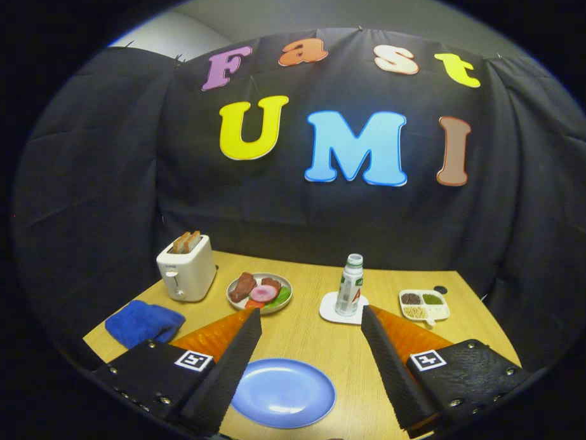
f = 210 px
* **desk position in the image:** (310, 336)
* **dist the bottle located at (350, 284) to the surface at (299, 249):** 356 millimetres
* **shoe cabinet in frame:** N
* **the surface at (267, 208) camera distance:** 781 millimetres
